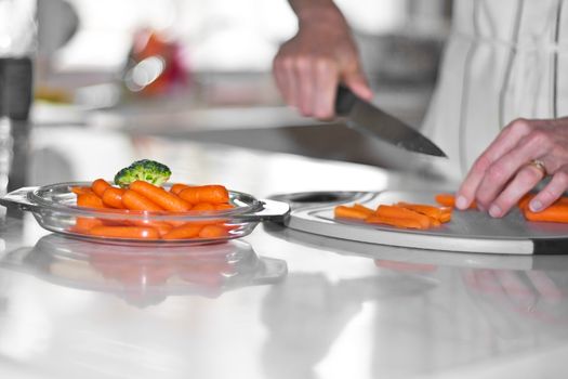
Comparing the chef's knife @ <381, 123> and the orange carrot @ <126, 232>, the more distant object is the chef's knife.
